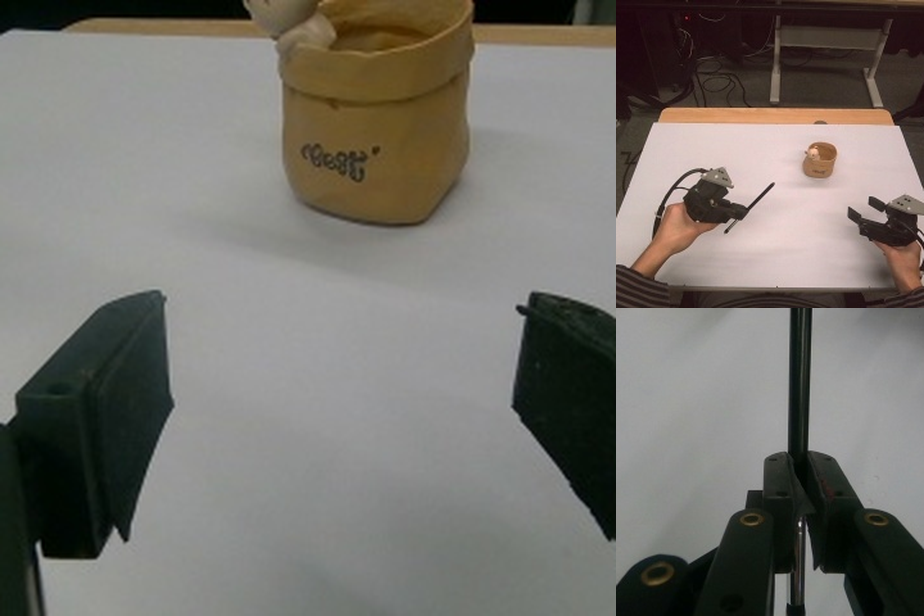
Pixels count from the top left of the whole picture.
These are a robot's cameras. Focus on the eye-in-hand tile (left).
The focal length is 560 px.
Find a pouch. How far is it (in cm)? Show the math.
Position in the image: (373, 116)
Edge pixels: (283, 113), (466, 113)
Span in pixels = 466 - 283 = 183 px
Actual span ≈ 7.5 cm
Depth = focal length * actual span / span in pixels = 560 * 7.5 / 183 = 23.0 cm
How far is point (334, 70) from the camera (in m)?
0.206
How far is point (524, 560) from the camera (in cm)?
13.9
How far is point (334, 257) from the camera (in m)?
0.239
